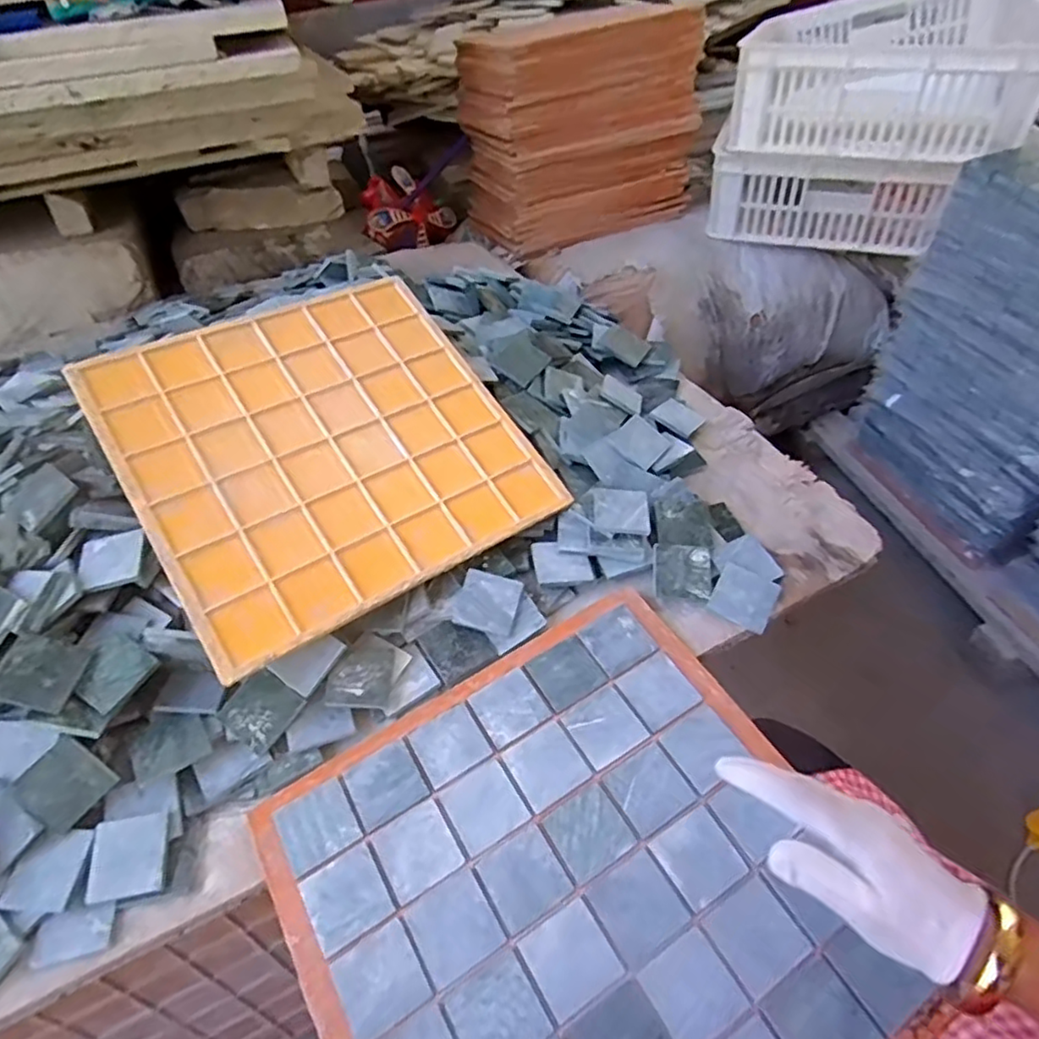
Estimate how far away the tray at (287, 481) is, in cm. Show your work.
Edges: (143, 530), (463, 360)
Actual size ~ 32.5 cm
Size in the image = sqrt((463 - 143)**2 + (530 - 360)**2) = 362 px
Focal length ~ 650 px
Distance from the camera = focal length * actual size / size in the image = 650 * 32.5 / 362 = 58.4 cm
